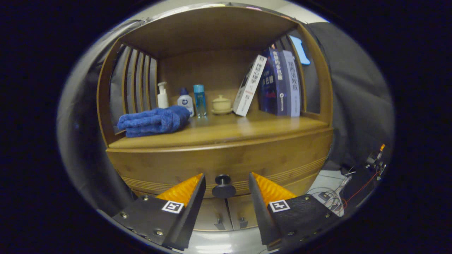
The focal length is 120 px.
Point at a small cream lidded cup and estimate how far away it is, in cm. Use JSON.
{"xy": [222, 104], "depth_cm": 40.7}
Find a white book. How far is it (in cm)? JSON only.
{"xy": [250, 85], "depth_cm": 33.1}
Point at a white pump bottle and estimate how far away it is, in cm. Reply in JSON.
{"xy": [162, 95], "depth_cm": 39.3}
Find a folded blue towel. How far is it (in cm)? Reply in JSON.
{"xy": [153, 121], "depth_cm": 20.8}
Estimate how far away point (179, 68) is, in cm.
43.3
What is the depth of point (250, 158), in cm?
18.8
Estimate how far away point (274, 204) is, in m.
0.068
